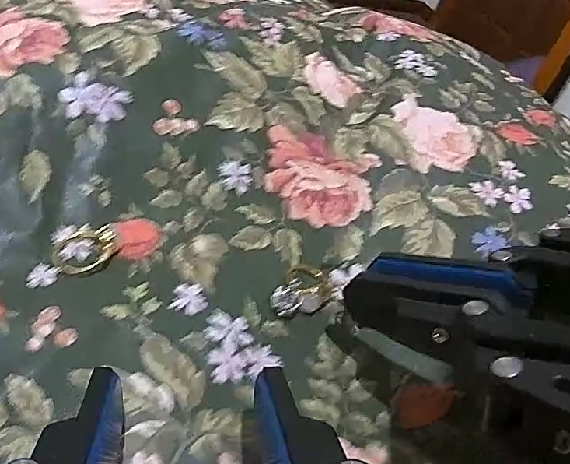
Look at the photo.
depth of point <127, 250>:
167 millimeters
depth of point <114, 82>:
185 millimeters
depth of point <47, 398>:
118 millimeters
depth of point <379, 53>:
283 millimeters
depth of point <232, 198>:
199 millimeters
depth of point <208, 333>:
153 millimeters
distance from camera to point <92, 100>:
178 millimeters
